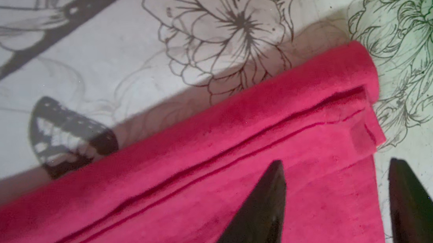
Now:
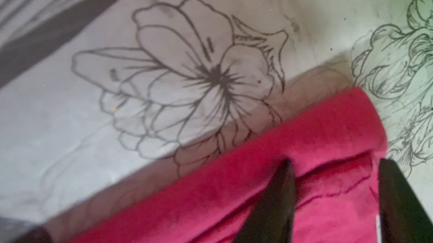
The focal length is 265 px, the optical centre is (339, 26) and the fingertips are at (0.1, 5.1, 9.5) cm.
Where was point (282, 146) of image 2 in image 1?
[293, 83]
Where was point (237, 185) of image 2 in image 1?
[257, 111]
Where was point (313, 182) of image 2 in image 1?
[318, 112]
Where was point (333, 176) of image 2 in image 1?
[333, 106]
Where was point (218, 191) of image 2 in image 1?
[241, 113]
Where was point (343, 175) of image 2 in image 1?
[342, 106]
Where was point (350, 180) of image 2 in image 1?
[348, 110]
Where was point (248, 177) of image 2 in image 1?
[265, 105]
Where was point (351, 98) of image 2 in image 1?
[349, 47]
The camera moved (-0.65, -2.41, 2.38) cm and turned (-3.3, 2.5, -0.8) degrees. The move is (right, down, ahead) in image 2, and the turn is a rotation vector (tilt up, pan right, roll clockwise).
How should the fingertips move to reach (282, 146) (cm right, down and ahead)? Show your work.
Match in image 1: (293, 83)
Lens distortion: small
Corrected for the turn = (293, 83) rotated by (3.3, -2.5, 0.8) degrees = (281, 67)
Shift in y = 67 - 146 = -79 px
Pixels from centre = 67 - 26 = 41 px
Depth = (focal length * move down - pixels from centre * move ahead) / shift = (265 * (-2.41) - 41 * 2.38) / (-79) = (-638.65 - 97.58) / (-79) = -736.23 / (-79) = 9.3 cm
Right of the camera: about -2.0 cm
Down from the camera: about 3.9 cm
Offset = (right, down, depth) - fingertips = (-2.0, 3.9, 9.3) - (0.1, 5.1, 9.5) = (-2.1, -1.2, -0.2) cm
Between the fingers? maybe
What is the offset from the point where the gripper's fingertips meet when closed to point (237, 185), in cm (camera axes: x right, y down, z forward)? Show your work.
Match in image 1: (257, 111)
Lens distortion: small
Corrected for the turn = (257, 111) rotated by (3.3, -2.5, 0.8) degrees = (245, 94)
Shift in y = 94 - 185 = -91 px
Pixels from centre = 94 - 26 = 68 px
Depth = (focal length * move down - pixels from centre * move ahead) / shift = (265 * (-2.41) - 68 * 2.38) / (-91) = (-638.65 - 161.84) / (-91) = -800.49 / (-91) = 8.8 cm
Right of the camera: about -3.4 cm
Down from the camera: about 4.9 cm
Offset = (right, down, depth) - fingertips = (-3.4, 4.9, 8.8) - (0.1, 5.1, 9.5) = (-3.5, -0.2, -0.7) cm
Between the fingers? maybe
